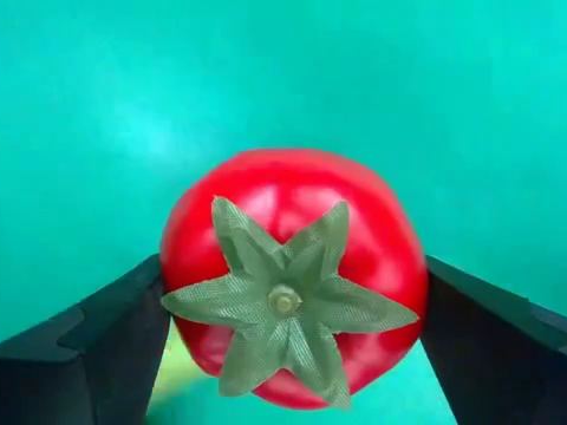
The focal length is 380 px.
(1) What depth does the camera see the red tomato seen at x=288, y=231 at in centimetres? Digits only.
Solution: 8.5
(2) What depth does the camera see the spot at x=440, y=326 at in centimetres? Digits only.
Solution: 9.6
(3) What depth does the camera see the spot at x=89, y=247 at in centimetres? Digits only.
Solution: 22.0
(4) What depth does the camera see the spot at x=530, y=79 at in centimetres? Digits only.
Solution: 20.1
